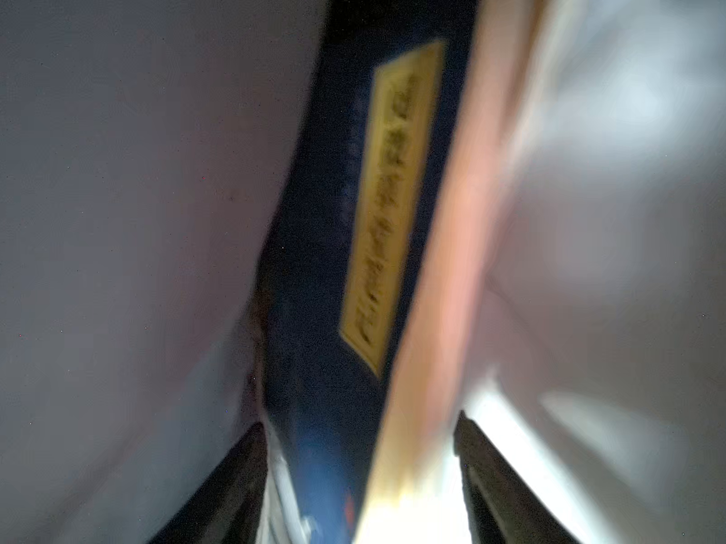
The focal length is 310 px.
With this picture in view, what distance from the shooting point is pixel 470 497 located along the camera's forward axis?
87 mm

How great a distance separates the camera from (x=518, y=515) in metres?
0.063

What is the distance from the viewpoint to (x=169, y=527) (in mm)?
62

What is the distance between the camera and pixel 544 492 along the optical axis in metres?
0.126

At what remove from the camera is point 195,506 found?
6.5 cm

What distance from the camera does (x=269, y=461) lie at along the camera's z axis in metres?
0.166

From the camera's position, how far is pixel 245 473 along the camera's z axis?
0.254ft

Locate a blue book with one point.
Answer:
[334, 236]

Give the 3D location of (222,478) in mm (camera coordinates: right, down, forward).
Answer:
(-33, 45, 72)

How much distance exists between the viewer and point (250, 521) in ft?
0.279

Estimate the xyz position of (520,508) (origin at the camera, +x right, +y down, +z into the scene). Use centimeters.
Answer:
(3.2, 4.5, 6.3)
